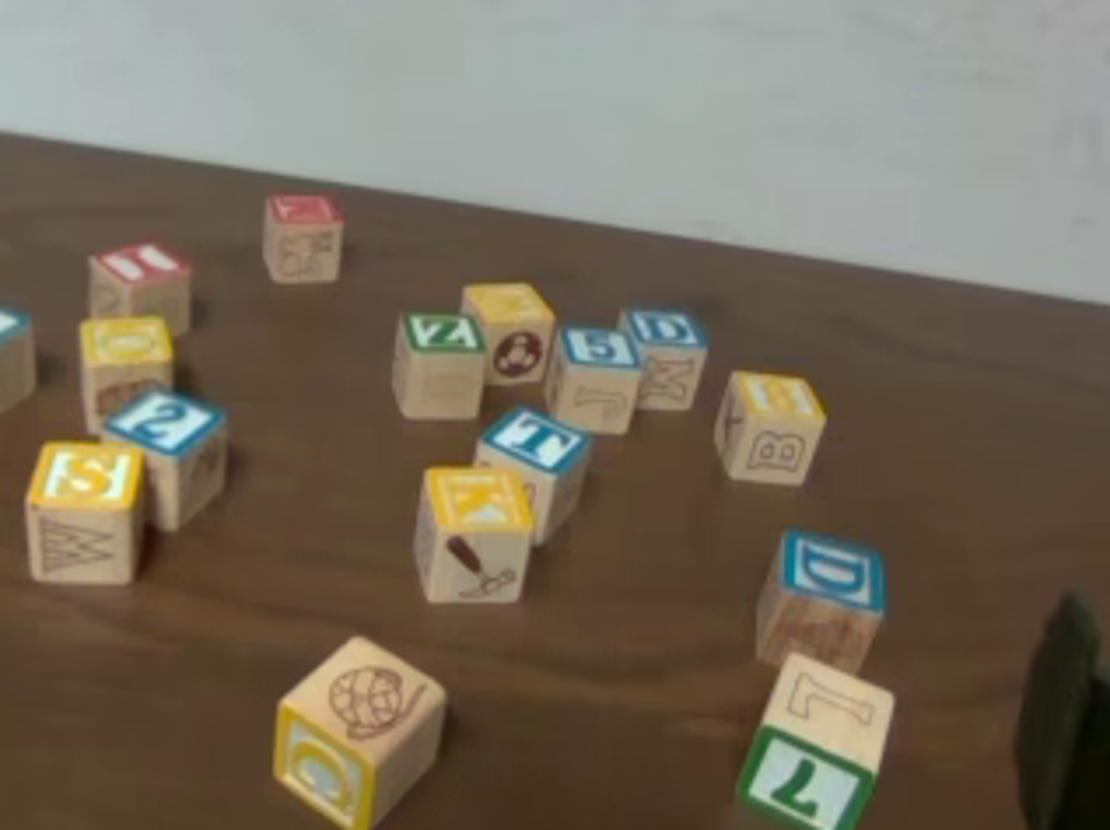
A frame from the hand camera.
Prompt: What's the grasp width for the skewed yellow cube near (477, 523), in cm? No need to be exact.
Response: Around 3 centimetres across.

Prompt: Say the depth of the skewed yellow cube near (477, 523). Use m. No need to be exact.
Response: Roughly 0.34 metres from the viewpoint.

